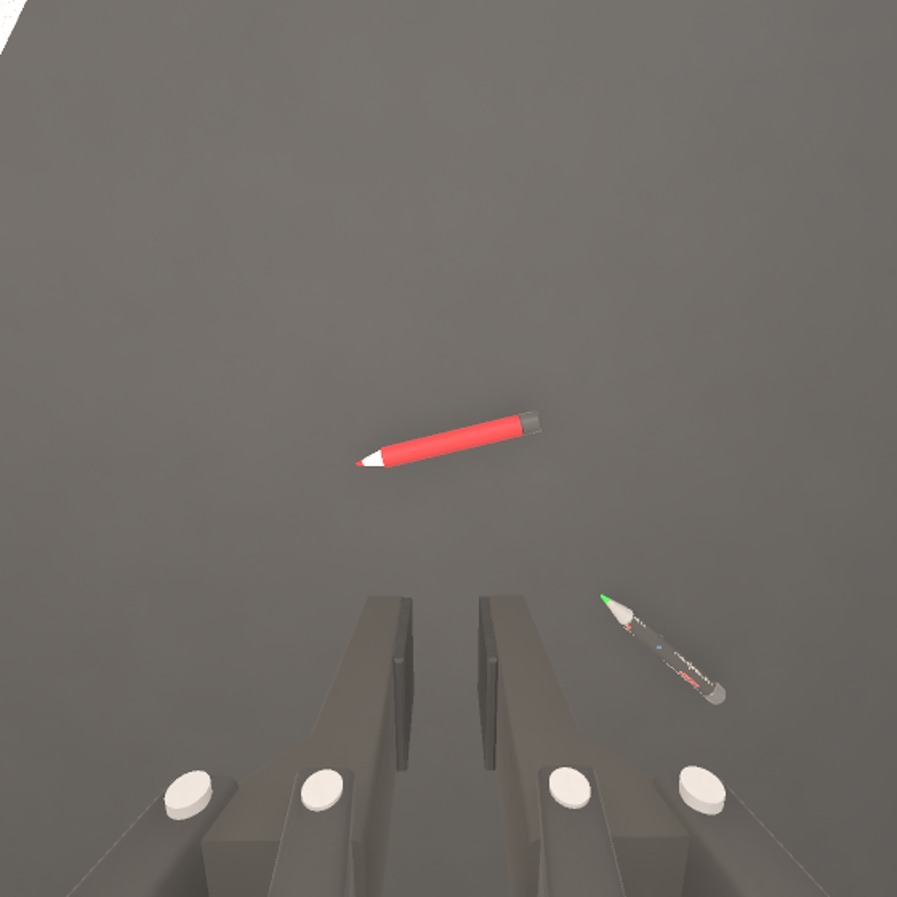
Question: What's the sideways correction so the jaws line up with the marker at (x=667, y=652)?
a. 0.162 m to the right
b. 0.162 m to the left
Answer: a

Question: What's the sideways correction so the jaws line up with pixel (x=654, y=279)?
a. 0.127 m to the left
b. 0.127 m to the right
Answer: b

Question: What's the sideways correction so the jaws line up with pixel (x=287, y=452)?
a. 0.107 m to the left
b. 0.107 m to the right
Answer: a

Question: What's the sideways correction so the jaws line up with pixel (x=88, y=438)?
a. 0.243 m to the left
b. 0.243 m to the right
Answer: a

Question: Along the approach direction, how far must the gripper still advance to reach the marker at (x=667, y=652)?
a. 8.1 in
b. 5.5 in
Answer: a

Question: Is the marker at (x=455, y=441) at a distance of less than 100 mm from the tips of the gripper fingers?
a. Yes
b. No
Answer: b

